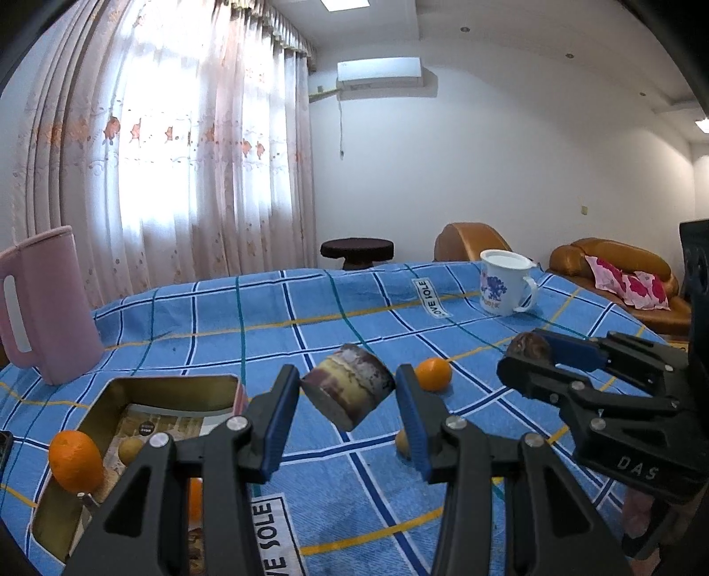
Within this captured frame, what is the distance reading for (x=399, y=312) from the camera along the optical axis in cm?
43.3

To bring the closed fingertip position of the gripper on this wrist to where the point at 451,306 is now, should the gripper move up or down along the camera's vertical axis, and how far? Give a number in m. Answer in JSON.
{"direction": "up", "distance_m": 0.029}

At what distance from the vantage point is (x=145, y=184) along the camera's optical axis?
0.853 meters

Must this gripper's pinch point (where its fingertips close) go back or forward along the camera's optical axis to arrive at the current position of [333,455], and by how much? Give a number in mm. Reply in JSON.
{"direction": "forward", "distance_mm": 55}

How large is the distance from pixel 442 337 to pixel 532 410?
0.170 metres

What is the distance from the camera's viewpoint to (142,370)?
0.274 m

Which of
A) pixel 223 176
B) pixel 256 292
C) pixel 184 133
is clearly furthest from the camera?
pixel 223 176

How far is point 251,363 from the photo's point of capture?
306 mm

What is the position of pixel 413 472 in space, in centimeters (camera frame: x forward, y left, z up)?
(16.7, -4.9, -12.5)

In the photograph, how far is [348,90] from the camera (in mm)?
2064

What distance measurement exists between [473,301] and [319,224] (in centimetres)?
233.1

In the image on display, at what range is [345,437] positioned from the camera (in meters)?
0.203

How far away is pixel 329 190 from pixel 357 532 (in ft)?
8.756

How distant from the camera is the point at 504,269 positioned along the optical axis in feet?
1.258

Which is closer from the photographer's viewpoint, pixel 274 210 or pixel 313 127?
pixel 274 210

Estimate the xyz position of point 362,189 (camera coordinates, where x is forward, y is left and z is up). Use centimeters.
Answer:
(241.1, -14.4, 107.9)

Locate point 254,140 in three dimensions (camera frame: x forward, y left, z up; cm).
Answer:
(151.8, 62.9, 109.9)

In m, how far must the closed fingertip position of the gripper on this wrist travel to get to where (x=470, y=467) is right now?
0.081

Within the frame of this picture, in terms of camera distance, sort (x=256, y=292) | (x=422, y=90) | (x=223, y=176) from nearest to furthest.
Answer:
(x=256, y=292)
(x=223, y=176)
(x=422, y=90)

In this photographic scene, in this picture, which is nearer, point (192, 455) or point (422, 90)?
point (192, 455)

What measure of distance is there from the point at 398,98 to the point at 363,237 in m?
1.455

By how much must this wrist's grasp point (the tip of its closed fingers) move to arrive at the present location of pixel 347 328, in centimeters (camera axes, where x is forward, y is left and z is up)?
(25.9, 0.0, -0.1)

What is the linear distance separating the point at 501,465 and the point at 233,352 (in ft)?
1.091

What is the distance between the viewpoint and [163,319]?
1.189 feet

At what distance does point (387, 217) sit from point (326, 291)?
2.208 m

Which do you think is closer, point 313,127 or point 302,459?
point 302,459

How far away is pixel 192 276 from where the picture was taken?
1.214 metres
